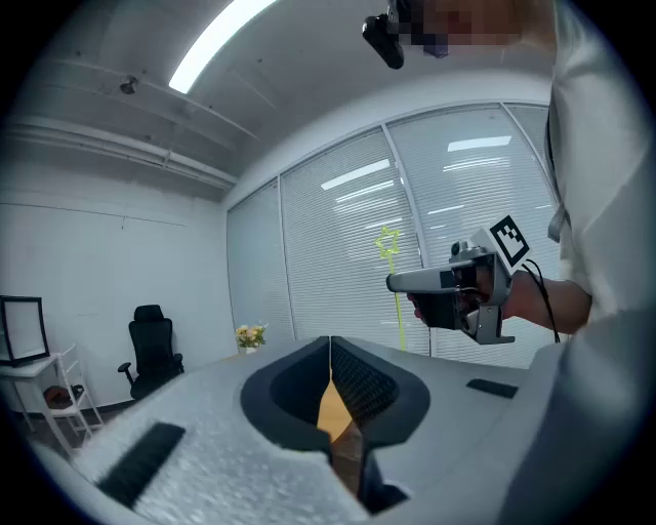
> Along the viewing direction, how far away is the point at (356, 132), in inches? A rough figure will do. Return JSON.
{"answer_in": 43}
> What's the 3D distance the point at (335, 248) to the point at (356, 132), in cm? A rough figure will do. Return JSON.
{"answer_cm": 103}
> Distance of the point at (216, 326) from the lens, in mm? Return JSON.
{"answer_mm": 1733}
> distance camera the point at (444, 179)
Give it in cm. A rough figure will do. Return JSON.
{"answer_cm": 81}
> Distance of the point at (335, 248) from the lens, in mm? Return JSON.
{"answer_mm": 1168}
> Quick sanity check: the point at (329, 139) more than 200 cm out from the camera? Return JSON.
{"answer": false}
